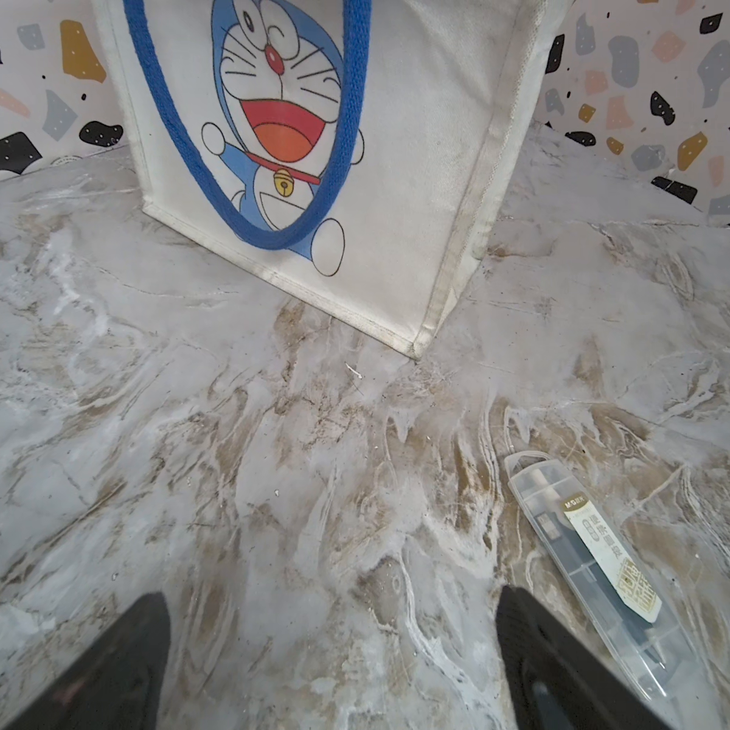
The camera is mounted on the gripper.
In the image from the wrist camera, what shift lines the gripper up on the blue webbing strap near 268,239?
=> left by 2.0 inches, up by 1.4 inches
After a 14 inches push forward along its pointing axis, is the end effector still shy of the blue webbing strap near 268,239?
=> no
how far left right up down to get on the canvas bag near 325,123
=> left by 0.3 inches, up by 4.2 inches
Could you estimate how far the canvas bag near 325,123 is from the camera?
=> 10.0 inches
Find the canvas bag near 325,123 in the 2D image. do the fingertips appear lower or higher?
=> lower
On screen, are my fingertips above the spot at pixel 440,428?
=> no
